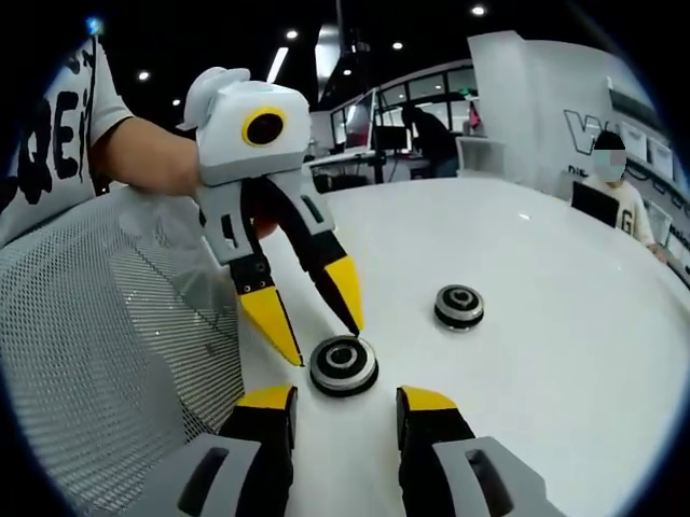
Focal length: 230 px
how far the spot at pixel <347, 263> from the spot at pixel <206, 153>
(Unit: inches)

About 4.5 in

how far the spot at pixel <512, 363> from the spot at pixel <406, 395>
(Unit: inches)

About 3.9 in

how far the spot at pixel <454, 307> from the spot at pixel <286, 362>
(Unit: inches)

About 5.3 in

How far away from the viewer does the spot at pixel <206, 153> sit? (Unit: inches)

About 3.9 in

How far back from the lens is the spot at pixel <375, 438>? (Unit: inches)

About 4.1 in

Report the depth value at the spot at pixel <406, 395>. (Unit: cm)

About 9.1 cm

